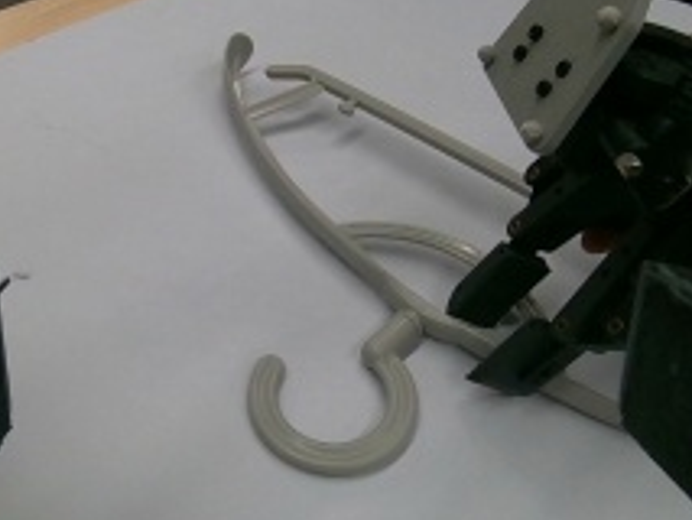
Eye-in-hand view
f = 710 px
Which of the spot at pixel (8,251) and the spot at pixel (8,108) is at the front, depth-wise? Use a full sentence.
From the camera's viewpoint, the closer of the spot at pixel (8,251) and the spot at pixel (8,108) is the spot at pixel (8,251).

The spot at pixel (397,190) vs the spot at pixel (514,349), which is nearer the lens? Use a full sentence.
For the spot at pixel (397,190) versus the spot at pixel (514,349), closer to the camera is the spot at pixel (514,349).

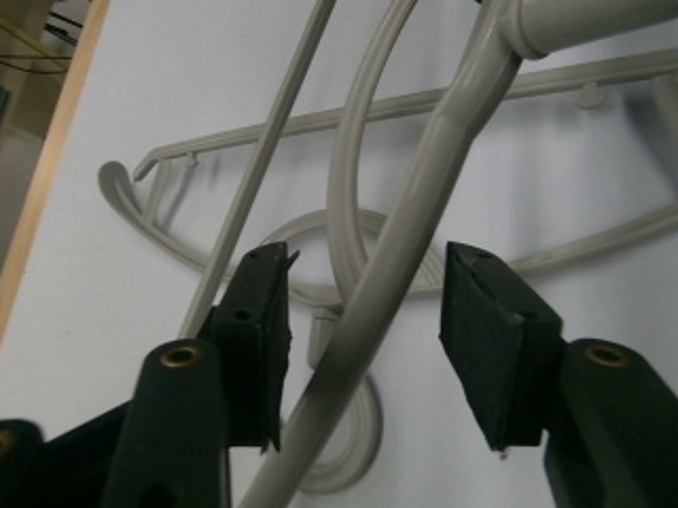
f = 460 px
Which of the spot at pixel (181,293) and the spot at pixel (109,178) is at the front, depth-wise? Use a full sentence.
From the camera's viewpoint, the closer of the spot at pixel (181,293) and the spot at pixel (109,178) is the spot at pixel (181,293).

The spot at pixel (90,439) vs the spot at pixel (20,337), which is nearer the lens? Use a full sentence.
For the spot at pixel (90,439) versus the spot at pixel (20,337), closer to the camera is the spot at pixel (90,439).

